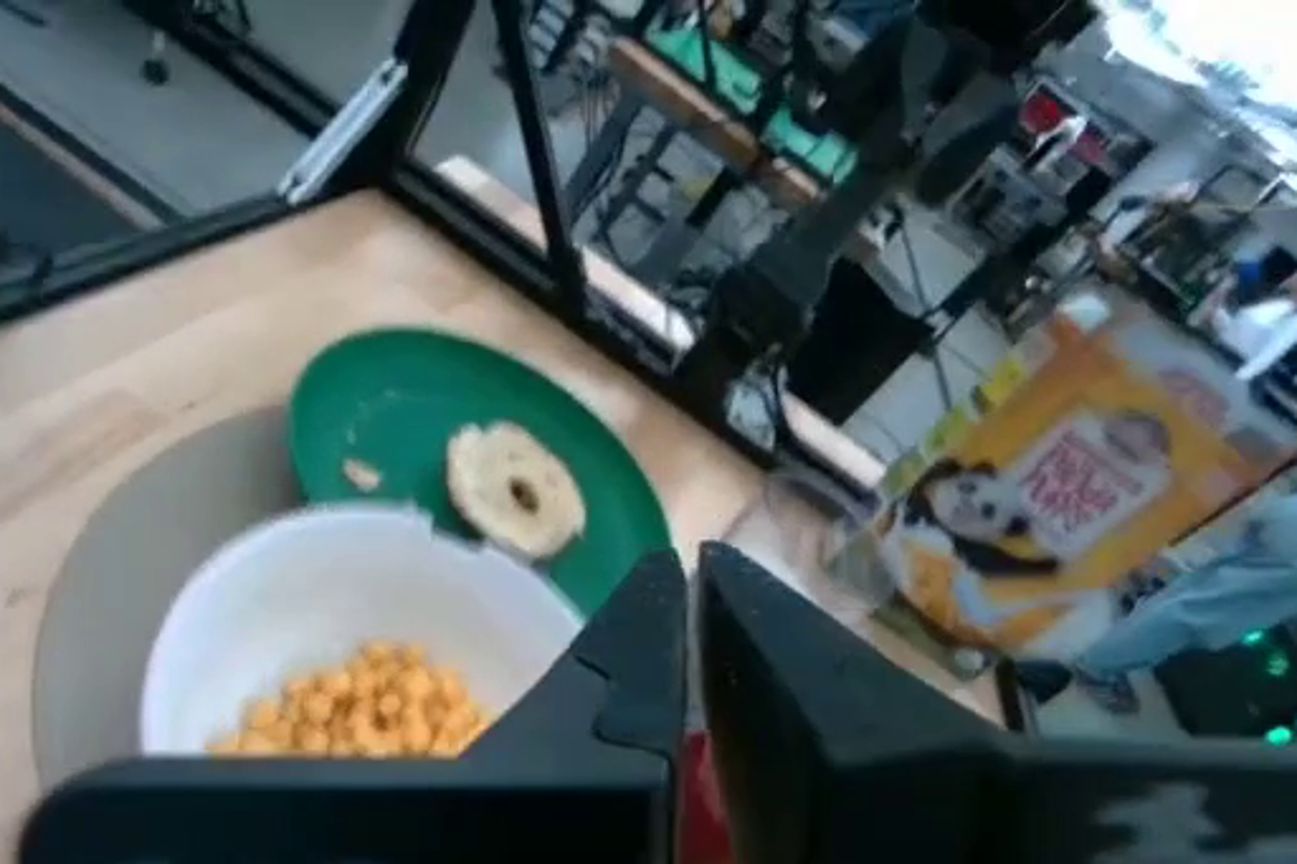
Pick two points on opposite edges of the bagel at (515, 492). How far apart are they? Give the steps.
Physical size ≈ 9.8 cm
Opposite edges: (455, 433), (567, 544)
Size in pixels = √((567 - 455)² + (544 - 433)²) = 158 px
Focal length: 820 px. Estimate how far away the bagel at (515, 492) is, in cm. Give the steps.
Depth = focal length · physical size / size in pixels = 820 · 9.8 / 158 = 50.9 cm
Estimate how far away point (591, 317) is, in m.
0.787
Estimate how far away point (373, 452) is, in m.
0.499
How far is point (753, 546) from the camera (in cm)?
43.6
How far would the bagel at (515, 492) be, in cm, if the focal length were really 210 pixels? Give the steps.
Depth = focal length · physical size / size in pixels = 210 · 9.8 / 158 = 13.0 cm
